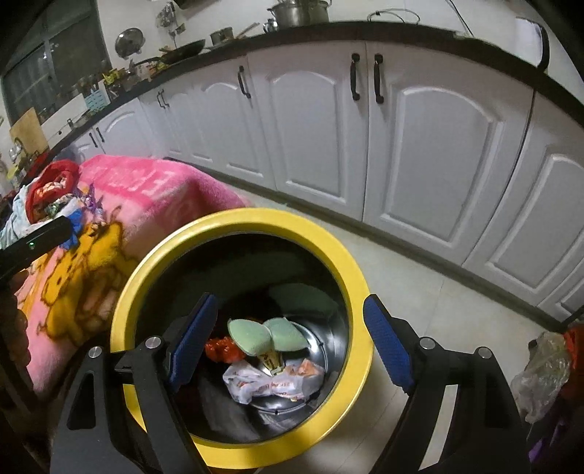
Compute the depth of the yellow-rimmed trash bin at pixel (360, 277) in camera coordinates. That's 18.1 cm.
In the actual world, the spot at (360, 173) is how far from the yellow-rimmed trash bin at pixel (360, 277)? Just about 52.2 cm.
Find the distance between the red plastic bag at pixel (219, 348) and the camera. Around 32.8 cm.
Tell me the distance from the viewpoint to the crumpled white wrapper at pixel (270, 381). 30.6 cm, roughly.
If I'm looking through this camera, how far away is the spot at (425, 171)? Maybe 47.4 cm.
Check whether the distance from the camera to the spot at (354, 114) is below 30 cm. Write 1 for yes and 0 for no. 0
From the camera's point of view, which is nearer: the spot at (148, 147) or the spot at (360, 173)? Looks like the spot at (360, 173).
